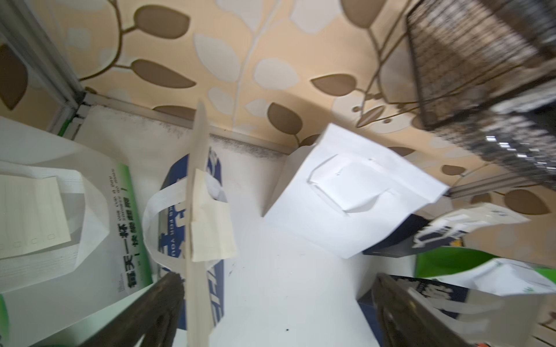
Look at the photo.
The distance separating the surface at column 125, row 249 and the surface at column 225, row 79 is roughly 12 in.
Of the surface at column 125, row 249 and the surface at column 257, row 119, the more remote from the camera is the surface at column 257, row 119.
Out of the surface at column 448, row 247 and the surface at column 225, row 79, closest to the camera is the surface at column 225, row 79.
From the camera's viewpoint, the farther of the surface at column 259, row 22 and the surface at column 259, row 182 is the surface at column 259, row 182.
